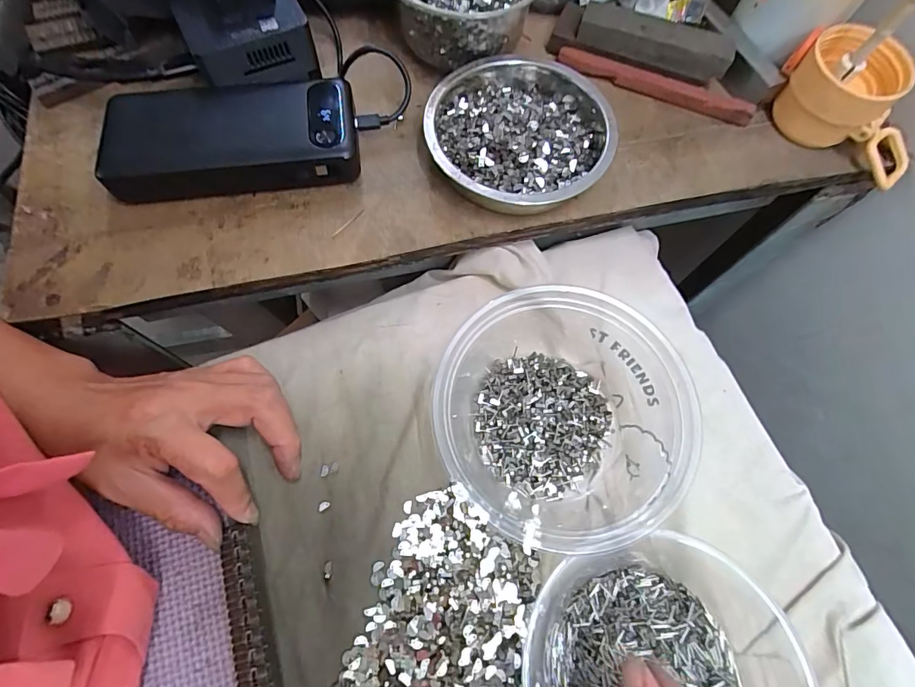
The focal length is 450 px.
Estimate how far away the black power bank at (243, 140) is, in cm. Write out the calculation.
Opposite edges: (97, 151), (357, 128)
True size ≈ 17.3 cm
Size in the image = sqrt((357 - 97)^2 + (151 - 128)^2) = 261 px
Depth = focal length * true size / size in the image = 450 * 17.3 / 261 = 29.8 cm
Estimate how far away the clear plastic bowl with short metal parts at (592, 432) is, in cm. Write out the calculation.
Opposite edges: (431, 420), (700, 420)
True size ≈ 15.5 cm
Size in the image = 700 - 431 = 269 px
Depth = focal length * true size / size in the image = 450 * 15.5 / 269 = 25.9 cm
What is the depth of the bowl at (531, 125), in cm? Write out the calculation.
Opposite edges: (423, 135), (618, 135)
True size ≈ 13.1 cm
Size in the image = 618 - 423 = 195 px
Depth = focal length * true size / size in the image = 450 * 13.1 / 195 = 30.2 cm
